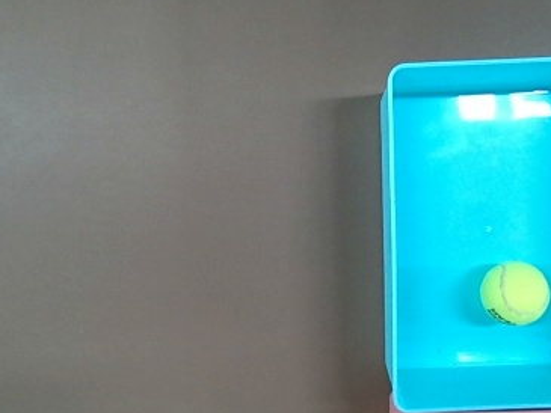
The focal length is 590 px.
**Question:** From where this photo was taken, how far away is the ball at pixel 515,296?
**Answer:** 582 millimeters

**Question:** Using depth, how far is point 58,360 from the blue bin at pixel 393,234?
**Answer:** 402 millimeters

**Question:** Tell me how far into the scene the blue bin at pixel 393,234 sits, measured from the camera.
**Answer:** 547 millimeters

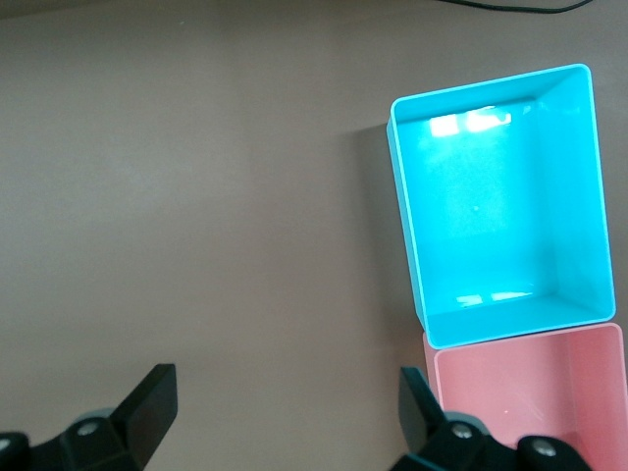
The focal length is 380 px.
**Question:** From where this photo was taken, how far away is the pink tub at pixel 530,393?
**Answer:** 602 millimeters

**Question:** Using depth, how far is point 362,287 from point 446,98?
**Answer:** 296 millimeters

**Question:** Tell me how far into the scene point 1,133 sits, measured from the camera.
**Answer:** 582 millimeters

